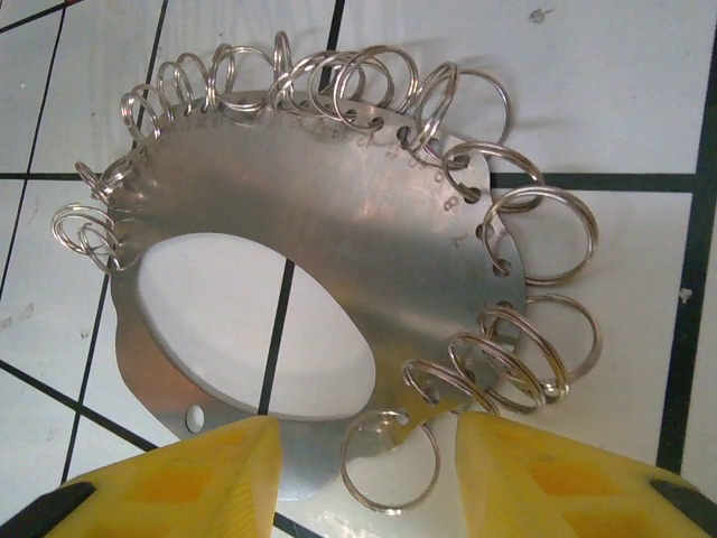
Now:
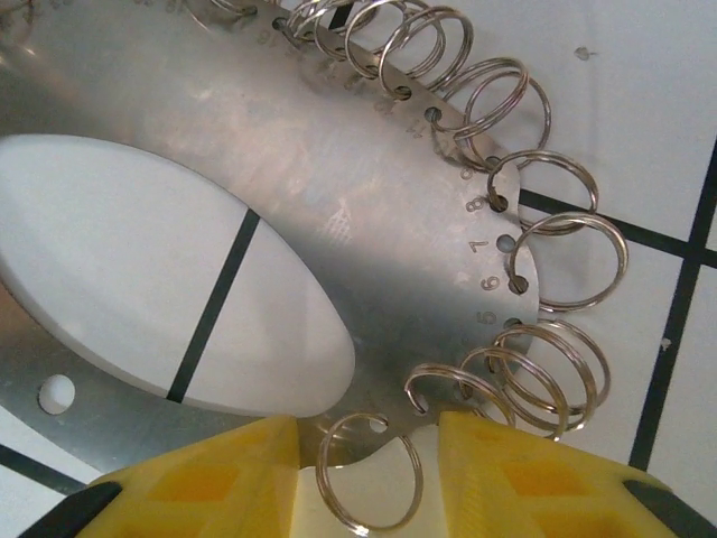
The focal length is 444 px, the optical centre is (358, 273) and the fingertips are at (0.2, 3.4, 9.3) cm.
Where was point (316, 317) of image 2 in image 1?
[342, 333]
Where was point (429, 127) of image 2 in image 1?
[401, 145]
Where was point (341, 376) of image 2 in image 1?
[367, 378]
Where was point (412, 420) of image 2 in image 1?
[429, 410]
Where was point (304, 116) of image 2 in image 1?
[309, 170]
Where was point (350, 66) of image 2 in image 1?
[336, 116]
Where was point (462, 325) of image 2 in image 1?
[456, 316]
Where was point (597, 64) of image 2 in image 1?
[554, 20]
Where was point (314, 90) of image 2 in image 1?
[313, 146]
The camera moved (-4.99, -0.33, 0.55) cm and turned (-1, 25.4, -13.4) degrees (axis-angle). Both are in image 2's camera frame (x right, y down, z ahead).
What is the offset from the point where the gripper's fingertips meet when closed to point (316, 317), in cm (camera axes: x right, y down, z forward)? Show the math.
Match in image 1: (342, 333)
Lens distortion: small
With the camera's turn undone = (342, 333) rotated by (1, -25.4, 13.4) degrees = (114, 301)
Parallax in x = 114 - 316 = -202 px
Pixels from centre = 114 - 358 = -244 px
Depth = (focal length * move right - pixels from centre * move ahead) / parallax = (444 * (-4.99) - (-244) * 0.55) / (-202) = (-2215.56 - (-134.2)) / (-202) = -2081.36 / (-202) = 10.3 cm
Right of the camera = (x - centre x) * depth / focal length = (316 - 358) * 10.3 / 444 = -1.0 cm
Down from the camera = (y - centre y) * depth / focal length = (317 - 273) * 10.3 / 444 = 1.0 cm
Offset = (right, down, depth) - fingertips = (-1.0, 1.0, 10.3) - (0.2, 3.4, 9.3) = (-1.2, -2.4, 1.0) cm
If I closed now, would that point be between the fingertips? no
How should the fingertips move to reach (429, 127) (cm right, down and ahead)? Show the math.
Match in image 1: (401, 145)
Lens distortion: small
With the camera's turn undone = (401, 145) rotated by (1, -25.4, 13.4) degrees = (231, 121)
Parallax in x = 231 - 429 = -198 px
Pixels from centre = 231 - 358 = -127 px
Depth = (focal length * move right - pixels from centre * move ahead) / parallax = (444 * (-4.99) - (-127) * 0.55) / (-198) = (-2215.56 - (-69.85)) / (-198) = -2145.71 / (-198) = 10.8 cm
Right of the camera = (x - centre x) * depth / focal length = (429 - 358) * 10.8 / 444 = 1.7 cm
Down from the camera = (y - centre y) * depth / focal length = (127 - 273) * 10.8 / 444 = -3.6 cm
Offset = (right, down, depth) - fingertips = (1.7, -3.6, 10.8) - (0.2, 3.4, 9.3) = (1.5, -7.0, 1.5) cm
If I closed now, would that point be between the fingertips? no
